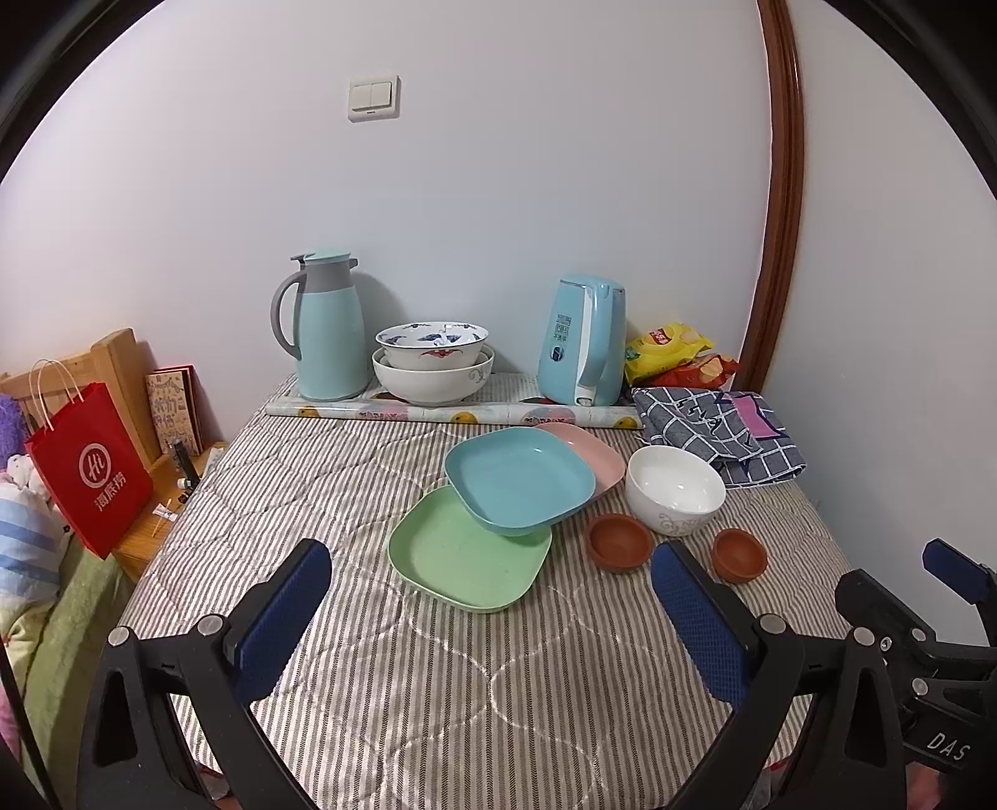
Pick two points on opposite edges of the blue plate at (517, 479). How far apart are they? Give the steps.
Physical span: about 13.4 cm
Edges: (464, 504), (572, 450)
Span in pixels = sqrt((572 - 464)^2 + (504 - 450)^2) = 121 px
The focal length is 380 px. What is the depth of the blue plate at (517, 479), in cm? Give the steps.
Depth = focal length * physical span / span in pixels = 380 * 13.4 / 121 = 42.1 cm
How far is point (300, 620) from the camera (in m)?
0.084
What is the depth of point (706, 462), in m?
0.429
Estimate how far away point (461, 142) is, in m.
0.506
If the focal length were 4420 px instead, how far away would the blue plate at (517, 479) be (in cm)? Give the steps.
Depth = focal length * physical span / span in pixels = 4420 * 13.4 / 121 = 489.5 cm
